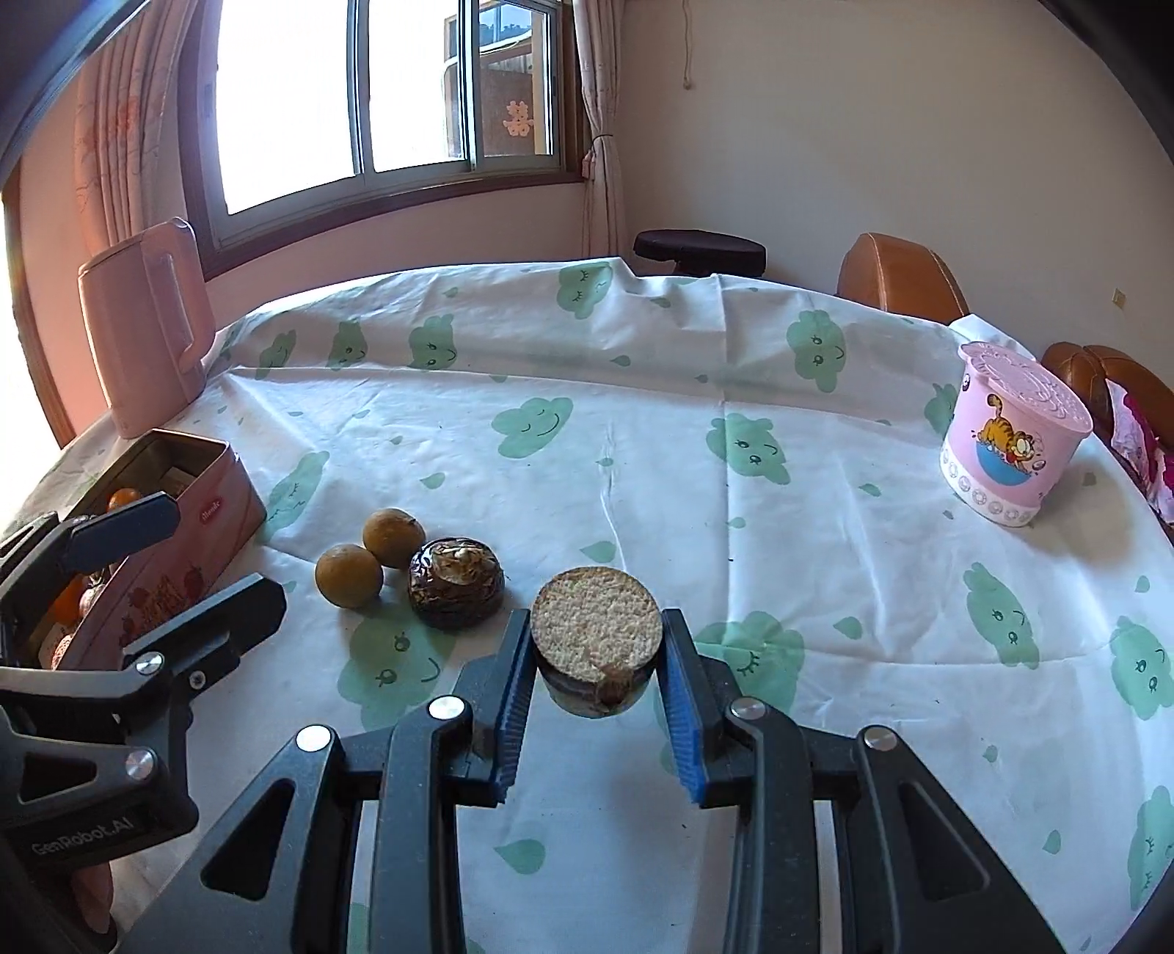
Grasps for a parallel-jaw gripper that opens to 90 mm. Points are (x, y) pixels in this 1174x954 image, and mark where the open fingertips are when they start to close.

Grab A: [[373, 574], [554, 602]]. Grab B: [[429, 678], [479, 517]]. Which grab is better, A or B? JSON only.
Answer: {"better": "B", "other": "blocked"}

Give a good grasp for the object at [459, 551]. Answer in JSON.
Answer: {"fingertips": [[387, 616], [527, 563]]}

